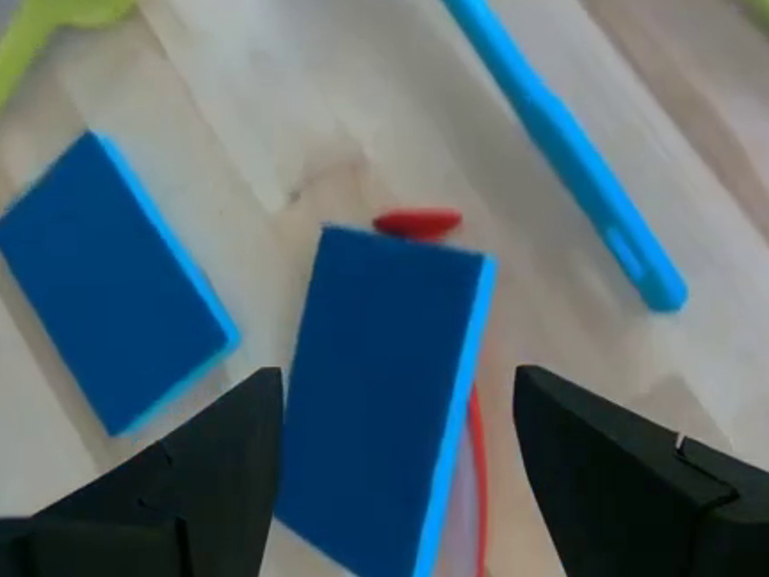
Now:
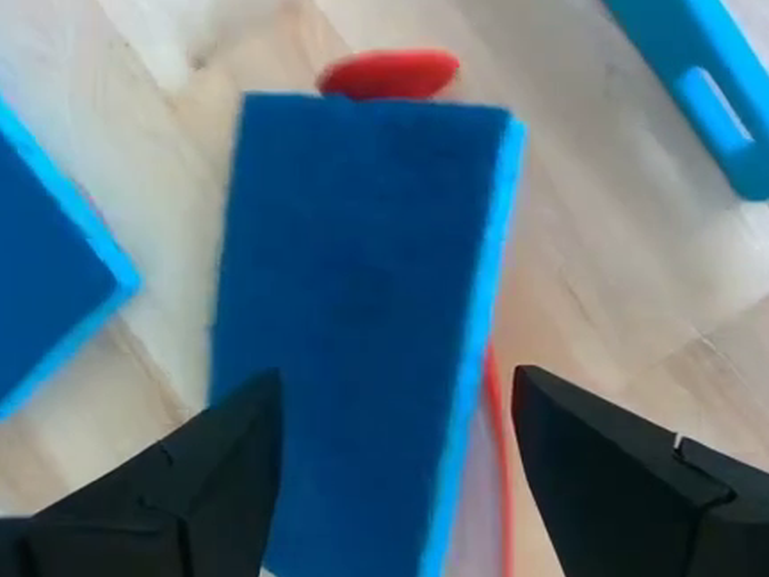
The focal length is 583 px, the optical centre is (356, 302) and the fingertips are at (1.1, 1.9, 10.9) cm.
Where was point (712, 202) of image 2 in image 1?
[631, 311]
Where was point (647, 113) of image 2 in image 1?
[588, 250]
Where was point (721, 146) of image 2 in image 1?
[634, 276]
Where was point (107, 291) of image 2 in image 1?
[217, 343]
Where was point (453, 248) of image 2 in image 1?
[447, 334]
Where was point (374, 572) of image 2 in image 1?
[387, 540]
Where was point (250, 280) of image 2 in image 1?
[319, 343]
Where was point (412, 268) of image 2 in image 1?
[422, 344]
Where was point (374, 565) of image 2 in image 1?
[387, 535]
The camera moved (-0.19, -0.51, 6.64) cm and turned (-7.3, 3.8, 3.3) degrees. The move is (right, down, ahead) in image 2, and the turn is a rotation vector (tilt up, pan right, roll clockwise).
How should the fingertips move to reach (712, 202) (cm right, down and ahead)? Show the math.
Same point in image 1: (631, 311)
Lens distortion: small
Without the rotation = (631, 311) rotated by (7.3, -3.8, -3.3) degrees = (585, 223)
Shift in x = 585 − 712 = -127 px
Pixels from centre = 585 − 356 = 229 px
Depth = (focal length × move right − pixels from centre × move ahead) ÷ shift = (583 × (-0.19) − 229 × 6.64) ÷ (-127) = (-110.77 − 1520.56) ÷ (-127) = -1631.33 ÷ (-127) = 12.8 cm
Right of the camera = (x − centre x) × depth ÷ focal length = (712 − 356) × 12.8 ÷ 583 = 7.8 cm
Down from the camera = (y − centre y) × depth ÷ focal length = (202 − 302) × 12.8 ÷ 583 = -2.2 cm
From the fingertips = (right, down, depth) − fingertips = (7.8, -2.2, 12.8) − (1.1, 1.9, 10.9) = (6.7, -4.1, 1.9) cm
Would the fingertips close on that exact spot? no
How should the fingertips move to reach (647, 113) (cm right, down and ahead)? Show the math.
Same point in image 1: (588, 250)
Lens distortion: small
Without the rotation = (588, 250) rotated by (7.3, -3.8, -3.3) degrees = (543, 164)
Shift in x = 543 − 647 = -104 px
Pixels from centre = 543 − 356 = 187 px
Depth = (focal length × move right − pixels from centre × move ahead) ÷ shift = (583 × (-0.19) − 187 × 6.64) ÷ (-104) = (-110.77 − 1241.68) ÷ (-104) = -1352.45 ÷ (-104) = 13.0 cm
Right of the camera = (x − centre x) × depth ÷ focal length = (647 − 356) × 13.0 ÷ 583 = 6.5 cm
Down from the camera = (y − centre y) × depth ÷ focal length = (113 − 302) × 13.0 ÷ 583 = -4.2 cm
From the fingertips = (right, down, depth) − fingertips = (6.5, -4.2, 13.0) − (1.1, 1.9, 10.9) = (5.4, -6.1, 2.1) cm
Would the fingertips close on that exact spot? no
